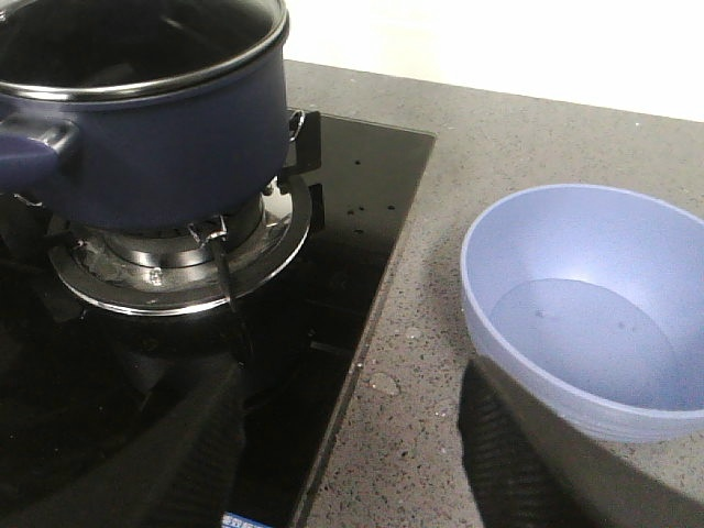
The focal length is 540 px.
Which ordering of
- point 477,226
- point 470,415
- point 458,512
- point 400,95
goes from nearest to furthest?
1. point 470,415
2. point 458,512
3. point 477,226
4. point 400,95

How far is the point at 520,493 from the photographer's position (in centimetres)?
8.4

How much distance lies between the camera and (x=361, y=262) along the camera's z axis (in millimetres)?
367

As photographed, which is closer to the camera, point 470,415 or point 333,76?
point 470,415

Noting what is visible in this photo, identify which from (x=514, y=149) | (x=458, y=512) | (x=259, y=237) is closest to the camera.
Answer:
(x=458, y=512)

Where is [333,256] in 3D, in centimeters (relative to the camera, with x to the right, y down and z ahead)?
(-1.5, 0.3, 36.9)

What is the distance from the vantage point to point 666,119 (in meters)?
0.506

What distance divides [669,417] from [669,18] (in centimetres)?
40.8

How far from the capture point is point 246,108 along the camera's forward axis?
275 millimetres

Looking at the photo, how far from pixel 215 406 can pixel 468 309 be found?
0.617ft

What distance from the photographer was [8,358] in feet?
1.018

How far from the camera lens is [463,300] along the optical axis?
10.59 inches

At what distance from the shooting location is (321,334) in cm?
32.3

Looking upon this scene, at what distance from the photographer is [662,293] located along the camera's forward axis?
309 mm

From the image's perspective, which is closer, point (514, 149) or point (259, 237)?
point (259, 237)

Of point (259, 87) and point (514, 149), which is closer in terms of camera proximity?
point (259, 87)

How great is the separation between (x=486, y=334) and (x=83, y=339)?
23.2 cm

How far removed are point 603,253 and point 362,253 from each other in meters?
0.153

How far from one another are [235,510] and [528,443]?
0.210 meters

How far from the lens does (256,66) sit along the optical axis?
265mm

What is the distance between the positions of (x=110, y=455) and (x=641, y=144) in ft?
1.546

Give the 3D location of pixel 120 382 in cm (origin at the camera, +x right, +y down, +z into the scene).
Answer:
(-13.0, 7.1, 29.8)

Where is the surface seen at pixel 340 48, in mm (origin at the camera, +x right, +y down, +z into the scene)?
(-17, -214, 567)
